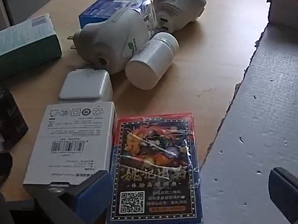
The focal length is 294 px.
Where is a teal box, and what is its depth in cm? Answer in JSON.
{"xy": [20, 52], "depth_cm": 27.6}
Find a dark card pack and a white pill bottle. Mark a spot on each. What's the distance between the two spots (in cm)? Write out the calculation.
Dark card pack: at (155, 170), depth ≈ 17.2 cm
White pill bottle: at (151, 60), depth ≈ 25.5 cm
Difference across the image ≈ 7.9 cm
Depth difference = 25.5 - 17.2 = 8.3 cm
Straight-line distance = √(difference across the image² + depth difference²) = √(7.9² + 8.3²) = 11.5 cm
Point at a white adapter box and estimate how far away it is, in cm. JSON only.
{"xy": [71, 142], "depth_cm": 17.9}
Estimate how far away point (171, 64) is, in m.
0.30
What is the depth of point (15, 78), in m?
0.28
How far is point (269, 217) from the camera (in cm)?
17.2
